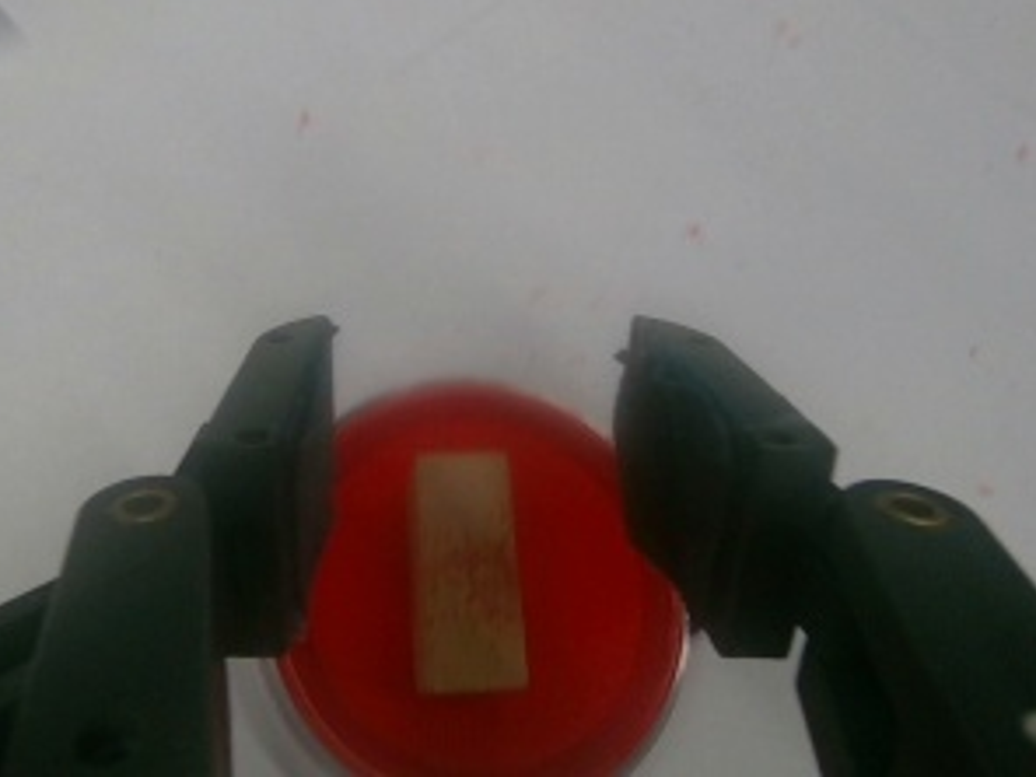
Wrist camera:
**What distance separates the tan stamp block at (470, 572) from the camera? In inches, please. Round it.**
4in.

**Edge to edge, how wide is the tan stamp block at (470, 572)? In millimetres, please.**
15mm.

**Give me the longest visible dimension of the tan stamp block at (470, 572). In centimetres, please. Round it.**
3cm.

